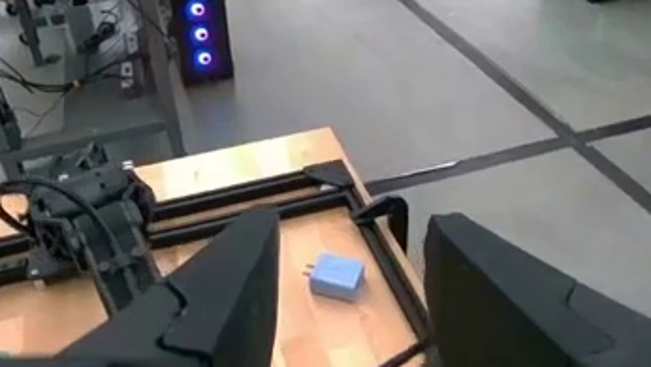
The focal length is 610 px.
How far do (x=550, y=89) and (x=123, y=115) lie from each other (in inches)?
70.88

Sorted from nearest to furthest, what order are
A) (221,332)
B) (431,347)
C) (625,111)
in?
(221,332) → (431,347) → (625,111)

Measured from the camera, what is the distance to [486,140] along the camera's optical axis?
7.785ft

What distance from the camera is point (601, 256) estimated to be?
190.4 cm

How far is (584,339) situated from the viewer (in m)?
0.064

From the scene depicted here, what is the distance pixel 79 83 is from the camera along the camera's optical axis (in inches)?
105.07

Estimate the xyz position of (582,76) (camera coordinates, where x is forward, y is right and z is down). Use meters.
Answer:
(2.707, 1.128, -0.476)

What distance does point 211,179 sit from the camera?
2.973 ft

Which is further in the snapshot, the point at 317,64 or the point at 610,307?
the point at 317,64

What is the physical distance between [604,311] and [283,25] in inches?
127.37

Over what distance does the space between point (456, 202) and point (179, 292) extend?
6.832 feet

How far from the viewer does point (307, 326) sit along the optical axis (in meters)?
0.712

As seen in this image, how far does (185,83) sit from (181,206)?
198.0 cm

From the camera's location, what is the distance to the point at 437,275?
0.099 metres

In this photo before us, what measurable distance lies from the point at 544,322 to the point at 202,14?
262.4cm

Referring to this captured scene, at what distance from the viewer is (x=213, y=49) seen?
8.670 feet

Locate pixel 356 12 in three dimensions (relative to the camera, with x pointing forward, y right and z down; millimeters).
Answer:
(3278, 166, -935)

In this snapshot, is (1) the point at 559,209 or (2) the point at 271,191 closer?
(2) the point at 271,191

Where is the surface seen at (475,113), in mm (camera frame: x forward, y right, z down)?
(2511, 607, -288)

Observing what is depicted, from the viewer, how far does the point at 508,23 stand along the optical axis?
10.234ft

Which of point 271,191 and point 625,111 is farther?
point 625,111

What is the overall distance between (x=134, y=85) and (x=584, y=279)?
6.284ft

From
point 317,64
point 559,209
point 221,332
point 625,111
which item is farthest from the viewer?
point 317,64
